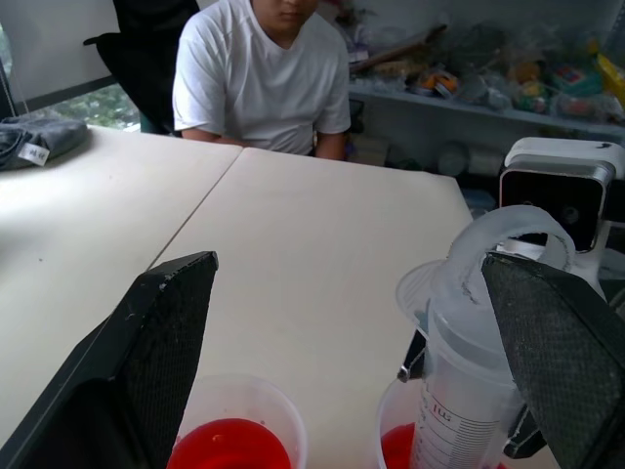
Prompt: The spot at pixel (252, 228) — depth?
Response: ~485 mm

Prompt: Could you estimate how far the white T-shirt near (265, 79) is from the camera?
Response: ~940 mm

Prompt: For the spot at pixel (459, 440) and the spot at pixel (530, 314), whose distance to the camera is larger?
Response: the spot at pixel (459, 440)

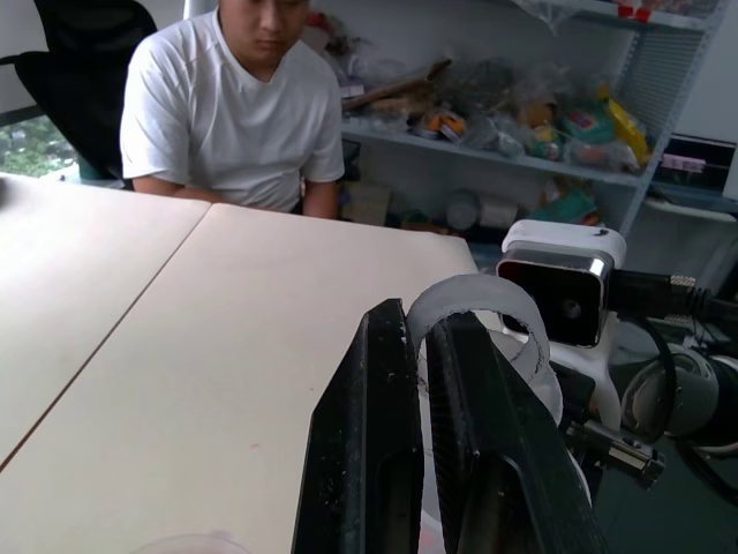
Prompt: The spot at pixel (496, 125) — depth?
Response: ~1500 mm

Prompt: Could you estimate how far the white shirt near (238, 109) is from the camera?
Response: ~905 mm

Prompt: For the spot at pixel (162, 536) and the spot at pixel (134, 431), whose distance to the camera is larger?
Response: the spot at pixel (134, 431)

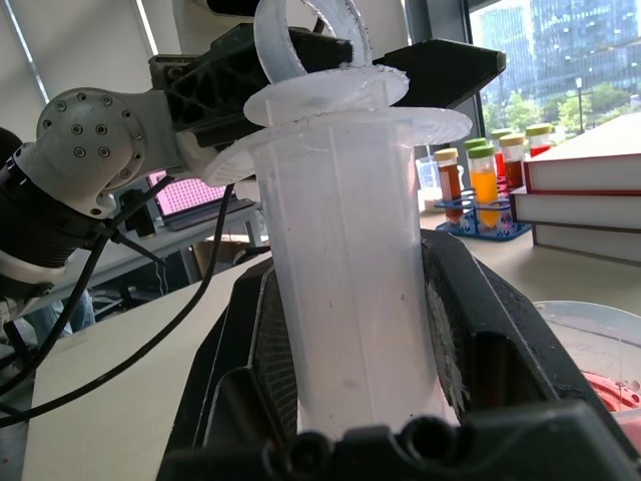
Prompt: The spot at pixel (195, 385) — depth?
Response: ~62 mm

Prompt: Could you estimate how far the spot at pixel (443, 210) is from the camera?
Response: ~707 mm

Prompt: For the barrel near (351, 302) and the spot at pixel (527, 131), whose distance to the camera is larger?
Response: the spot at pixel (527, 131)

